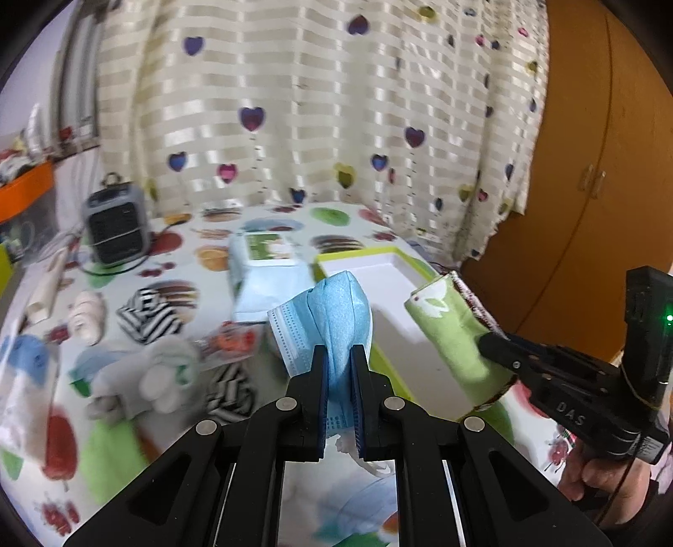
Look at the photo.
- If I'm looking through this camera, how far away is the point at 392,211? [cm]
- 77.7 cm
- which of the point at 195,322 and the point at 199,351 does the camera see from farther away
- the point at 195,322
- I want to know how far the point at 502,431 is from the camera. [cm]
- 21.2 cm
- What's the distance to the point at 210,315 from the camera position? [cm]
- 29.2 cm
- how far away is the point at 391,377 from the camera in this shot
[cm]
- 23.4 cm
